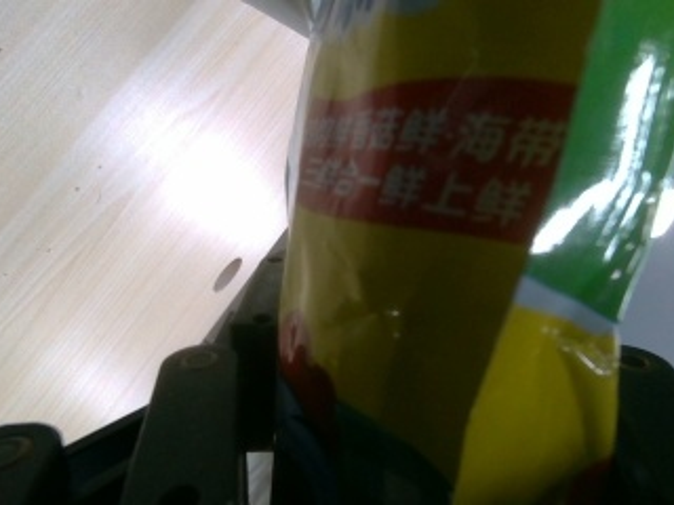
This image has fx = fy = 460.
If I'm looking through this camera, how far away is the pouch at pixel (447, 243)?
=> 53 mm
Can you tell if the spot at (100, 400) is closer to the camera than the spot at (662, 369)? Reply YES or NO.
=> NO
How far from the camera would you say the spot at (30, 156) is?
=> 222 mm
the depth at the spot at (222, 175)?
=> 421 mm
